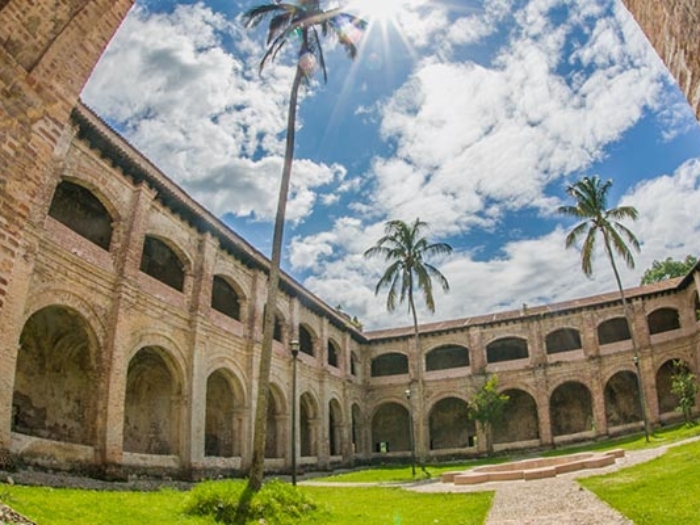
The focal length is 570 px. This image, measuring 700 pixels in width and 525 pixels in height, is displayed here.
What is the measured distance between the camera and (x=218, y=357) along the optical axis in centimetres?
1988

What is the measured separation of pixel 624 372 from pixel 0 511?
31747 millimetres

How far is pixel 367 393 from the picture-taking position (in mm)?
34294

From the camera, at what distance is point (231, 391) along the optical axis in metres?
22.0

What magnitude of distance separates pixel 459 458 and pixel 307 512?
78.3 feet

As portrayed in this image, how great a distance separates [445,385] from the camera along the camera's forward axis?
33.4 meters

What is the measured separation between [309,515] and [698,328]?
81.6 ft

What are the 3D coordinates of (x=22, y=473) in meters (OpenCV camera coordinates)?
(-6.27, 4.07, 11.51)

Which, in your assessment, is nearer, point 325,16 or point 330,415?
point 325,16

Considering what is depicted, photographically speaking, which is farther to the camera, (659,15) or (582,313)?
(582,313)

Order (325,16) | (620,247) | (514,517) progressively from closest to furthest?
(514,517)
(325,16)
(620,247)

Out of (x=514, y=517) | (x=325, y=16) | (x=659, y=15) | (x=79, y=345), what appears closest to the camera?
(x=659, y=15)

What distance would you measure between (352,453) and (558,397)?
505 inches

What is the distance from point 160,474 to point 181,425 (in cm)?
191

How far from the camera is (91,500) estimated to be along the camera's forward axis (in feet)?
31.4

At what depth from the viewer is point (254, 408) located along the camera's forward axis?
2125cm

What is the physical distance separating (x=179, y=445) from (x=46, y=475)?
5756 millimetres

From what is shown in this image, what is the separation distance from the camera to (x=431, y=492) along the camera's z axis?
48.6ft

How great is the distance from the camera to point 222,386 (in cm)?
2318

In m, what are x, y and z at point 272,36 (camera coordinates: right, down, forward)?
(-2.03, -6.01, 15.36)

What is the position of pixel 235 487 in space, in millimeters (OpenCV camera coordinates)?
(-2032, 4048, 10443)

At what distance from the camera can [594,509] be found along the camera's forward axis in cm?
876

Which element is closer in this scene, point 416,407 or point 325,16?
point 325,16
